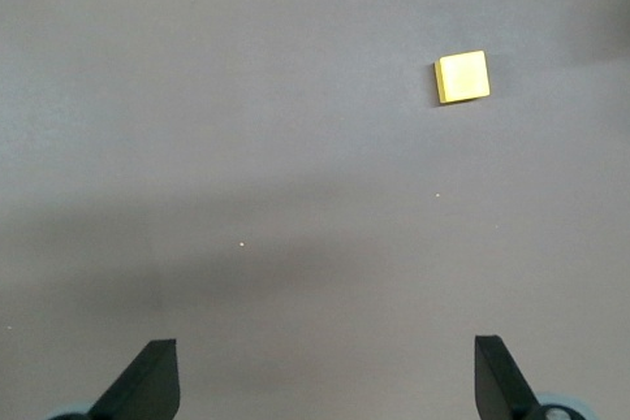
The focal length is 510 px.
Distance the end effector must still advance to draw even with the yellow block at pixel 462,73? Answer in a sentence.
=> The along-axis distance from the fingertips to the yellow block at pixel 462,73 works out to 40.2 cm.
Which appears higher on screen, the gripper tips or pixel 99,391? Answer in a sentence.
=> In the image, the gripper tips appear higher than pixel 99,391.
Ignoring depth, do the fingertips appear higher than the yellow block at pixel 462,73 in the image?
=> No.
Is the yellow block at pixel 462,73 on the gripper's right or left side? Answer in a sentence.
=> Aligning the TCP with the yellow block at pixel 462,73 requires a shift to the right.
